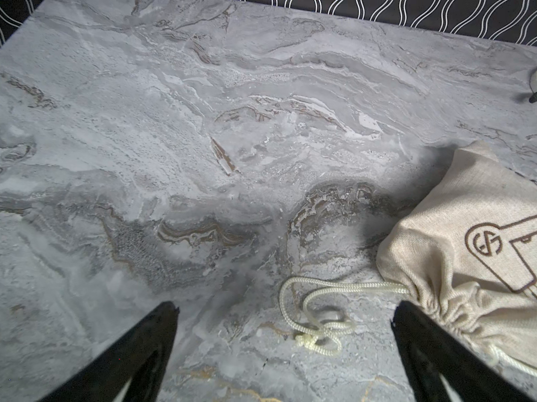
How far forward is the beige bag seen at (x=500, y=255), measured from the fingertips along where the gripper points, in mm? 77
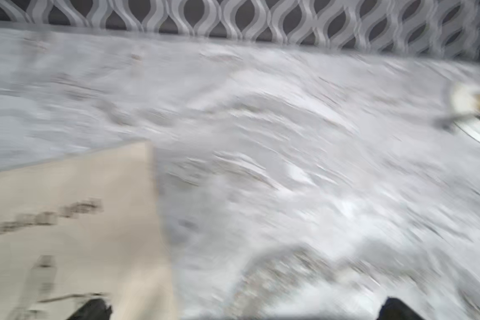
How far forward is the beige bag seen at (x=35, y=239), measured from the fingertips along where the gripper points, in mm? 143
